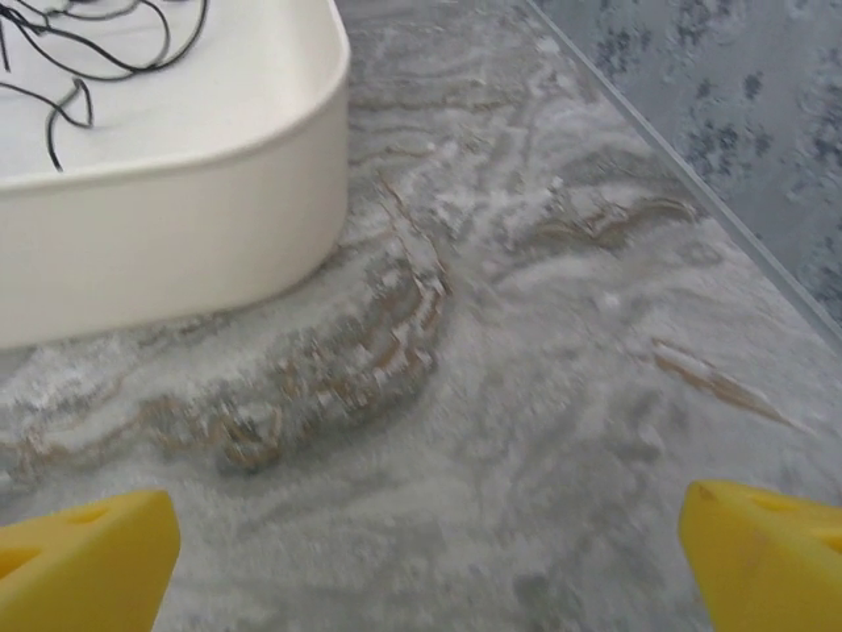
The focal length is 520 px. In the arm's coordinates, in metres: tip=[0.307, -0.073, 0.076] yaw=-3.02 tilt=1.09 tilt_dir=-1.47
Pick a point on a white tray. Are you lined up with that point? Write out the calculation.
White tray: at (200, 200)
Where the gripper would land, going straight down: (420, 578)
Error right in the picture ≈ -0.058 m
Error up in the picture ≈ 0.079 m
Picture right, in the arm's axes = (cos(yaw), sin(yaw)) = (cos(-3.02), sin(-3.02)) = (-0.993, -0.121)
Picture up, in the arm's axes = (-sin(yaw), cos(yaw)) = (0.121, -0.993)
Move = error right · picture right + error up · picture up = -0.058 · (-0.993, -0.121) + 0.079 · (0.121, -0.993) = (0.067, -0.071) m
Goal = tip + move = (0.307, -0.073) + (0.067, -0.071) = (0.374, -0.144) m
Distance to move = √(0.067² + (-0.071)²) = 0.098 m
Lined up (within 0.02 m)? 0.098 ≥ 0.02, so no
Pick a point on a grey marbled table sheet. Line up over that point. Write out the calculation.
Grey marbled table sheet: at (530, 345)
Where the gripper would land, going straight down: (420, 578)
Error right in the picture ≈ 0.042 m
Error up in the picture ≈ 0.077 m
Picture right, in the arm's axes = (cos(yaw), sin(yaw)) = (cos(-3.02), sin(-3.02)) = (-0.993, -0.121)
Picture up, in the arm's axes = (-sin(yaw), cos(yaw)) = (0.121, -0.993)
Move = error right · picture right + error up · picture up = 0.042 · (-0.993, -0.121) + 0.077 · (0.121, -0.993) = (-0.032, -0.082) m
Goal = tip + move = (0.307, -0.073) + (-0.032, -0.082) = (0.275, -0.155) m
Distance to move = √((-0.032)² + (-0.082)²) = 0.088 m
Lined up before moving (within 0.02 m)? 0.088 ≥ 0.02, so no
